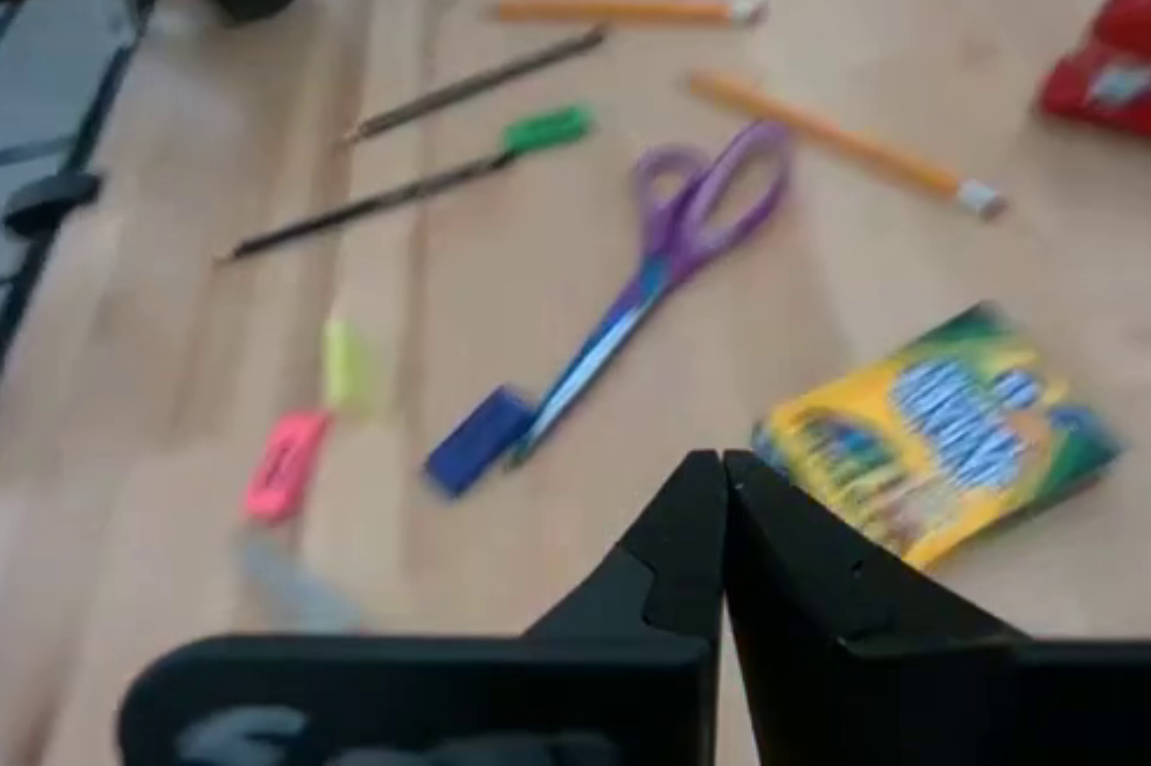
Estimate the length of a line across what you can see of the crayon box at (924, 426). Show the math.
Real span ≈ 6.9 cm
Edge pixels: (889, 356), (979, 533)
Span in pixels = √((979 − 889)² + (533 − 356)²) = 199 px
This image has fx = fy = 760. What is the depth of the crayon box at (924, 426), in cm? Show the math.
Depth = focal length × real span ÷ span in pixels = 760 × 6.9 ÷ 199 = 26.4 cm
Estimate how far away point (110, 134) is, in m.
0.50
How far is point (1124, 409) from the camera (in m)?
0.28
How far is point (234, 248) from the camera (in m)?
0.41
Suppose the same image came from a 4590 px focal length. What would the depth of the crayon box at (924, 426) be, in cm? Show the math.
Depth = focal length × real span ÷ span in pixels = 4590 × 6.9 ÷ 199 = 159.2 cm
